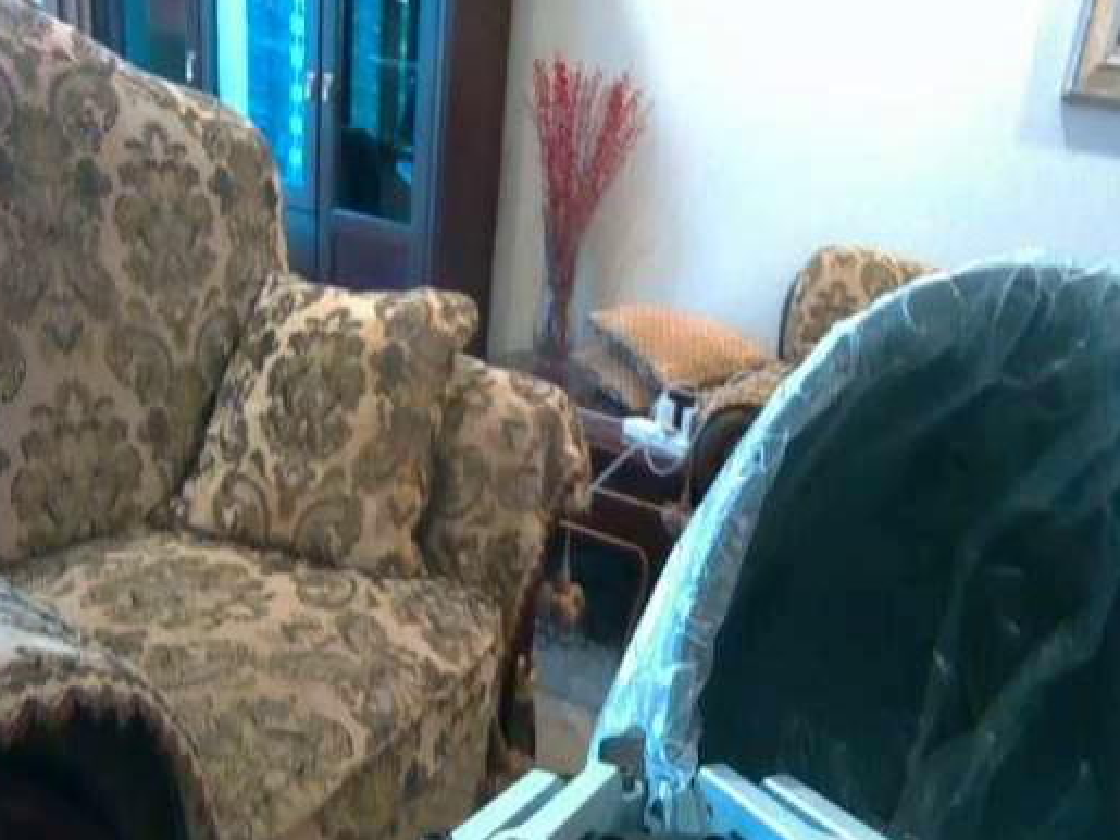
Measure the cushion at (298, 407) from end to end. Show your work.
True size: about 37.4 cm
Opposite edges: (221, 390), (433, 437)
Size in the image = sqrt((433 - 221)^2 + (437 - 390)^2) = 217 px
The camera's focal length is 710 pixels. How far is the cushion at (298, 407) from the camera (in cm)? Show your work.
Distance from the camera = focal length * true size / size in the image = 710 * 37.4 / 217 = 122.4 cm
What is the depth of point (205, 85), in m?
2.482
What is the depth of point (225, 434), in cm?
114.6
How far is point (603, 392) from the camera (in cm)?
214.6
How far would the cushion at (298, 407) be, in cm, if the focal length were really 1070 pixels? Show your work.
Distance from the camera = focal length * true size / size in the image = 1070 * 37.4 / 217 = 184.4 cm
